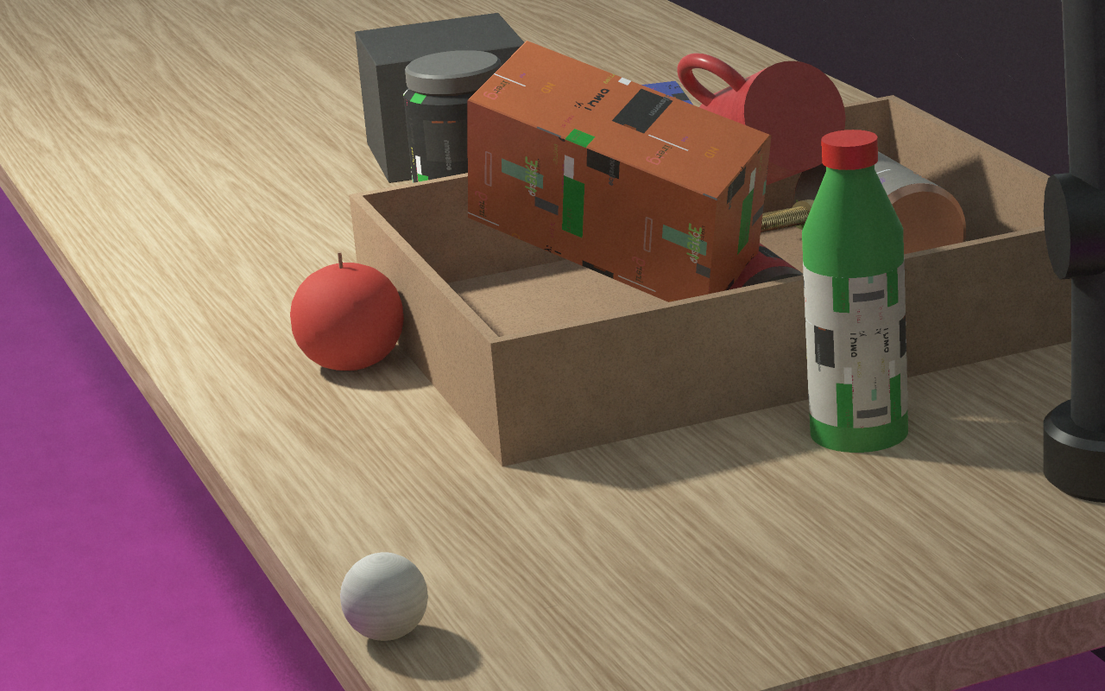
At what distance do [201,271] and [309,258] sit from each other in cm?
7.6

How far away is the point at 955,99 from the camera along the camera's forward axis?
93.16 inches

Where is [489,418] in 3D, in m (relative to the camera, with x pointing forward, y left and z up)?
(1.368, 0.036, -0.041)

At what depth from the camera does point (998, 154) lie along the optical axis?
5.153 ft

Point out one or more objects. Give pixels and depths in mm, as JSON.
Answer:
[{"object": "box", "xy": [615, 175], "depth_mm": 1401}, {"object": "ball", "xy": [383, 596], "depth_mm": 1160}]

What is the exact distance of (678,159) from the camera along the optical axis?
1.393 m

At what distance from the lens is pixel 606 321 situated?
1.353 m

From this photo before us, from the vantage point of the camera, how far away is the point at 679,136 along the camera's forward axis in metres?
1.408

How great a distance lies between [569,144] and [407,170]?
1.537 feet

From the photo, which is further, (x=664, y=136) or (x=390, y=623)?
(x=664, y=136)

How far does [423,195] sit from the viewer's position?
1.609 metres

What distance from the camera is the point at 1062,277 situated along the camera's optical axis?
1.233 meters

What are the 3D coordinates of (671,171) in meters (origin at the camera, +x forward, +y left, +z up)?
(1.386, -0.068, 0.100)

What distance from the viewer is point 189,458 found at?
1.465 meters

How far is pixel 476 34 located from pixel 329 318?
18.69 inches

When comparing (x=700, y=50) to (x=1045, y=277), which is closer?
(x=1045, y=277)

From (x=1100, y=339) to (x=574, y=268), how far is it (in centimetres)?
48.6

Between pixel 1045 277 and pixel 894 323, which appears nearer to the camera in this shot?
pixel 894 323
